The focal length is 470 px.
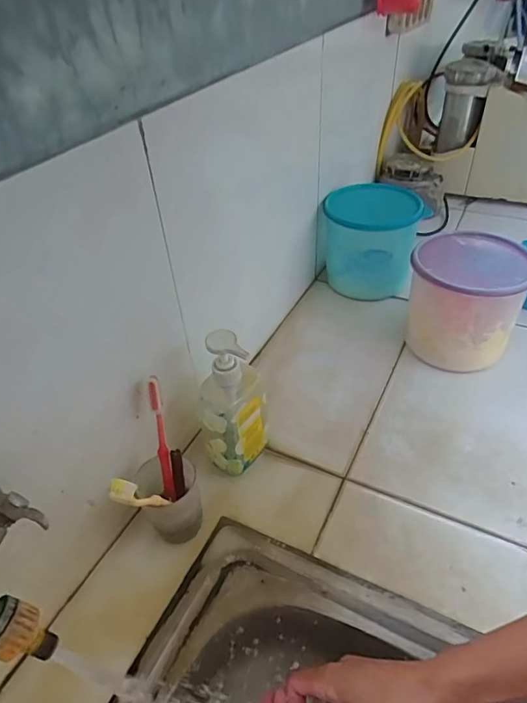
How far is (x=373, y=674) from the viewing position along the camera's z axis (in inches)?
14.53

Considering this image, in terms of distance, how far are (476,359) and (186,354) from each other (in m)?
0.416

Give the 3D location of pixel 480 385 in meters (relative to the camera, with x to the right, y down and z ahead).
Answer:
(0.315, 0.050, 0.671)

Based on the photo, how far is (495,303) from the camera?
0.598 metres

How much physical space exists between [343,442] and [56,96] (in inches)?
19.26

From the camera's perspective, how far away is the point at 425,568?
488 millimetres

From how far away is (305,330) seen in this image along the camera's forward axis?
780 millimetres

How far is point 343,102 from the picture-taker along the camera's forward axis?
1.015m

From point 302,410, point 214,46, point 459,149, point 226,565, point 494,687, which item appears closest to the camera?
point 494,687

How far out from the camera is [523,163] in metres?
0.983

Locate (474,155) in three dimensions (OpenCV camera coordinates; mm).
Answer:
(455, -422, 1005)

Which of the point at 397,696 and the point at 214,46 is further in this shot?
the point at 214,46

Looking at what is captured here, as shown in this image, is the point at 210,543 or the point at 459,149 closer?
the point at 210,543

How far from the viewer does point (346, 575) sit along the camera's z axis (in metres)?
0.491

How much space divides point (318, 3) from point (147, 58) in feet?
1.232

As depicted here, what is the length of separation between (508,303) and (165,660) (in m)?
0.566

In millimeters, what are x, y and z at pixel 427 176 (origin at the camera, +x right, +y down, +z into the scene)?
(354, -376, 1004)

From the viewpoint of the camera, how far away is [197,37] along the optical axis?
0.430 metres

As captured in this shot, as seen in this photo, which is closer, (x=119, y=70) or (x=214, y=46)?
(x=119, y=70)

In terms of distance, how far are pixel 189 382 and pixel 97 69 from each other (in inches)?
12.85

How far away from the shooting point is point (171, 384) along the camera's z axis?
1.821ft

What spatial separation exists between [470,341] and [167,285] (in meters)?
0.420

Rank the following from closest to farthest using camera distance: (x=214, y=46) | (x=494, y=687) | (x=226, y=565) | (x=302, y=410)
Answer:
(x=494, y=687) → (x=214, y=46) → (x=226, y=565) → (x=302, y=410)
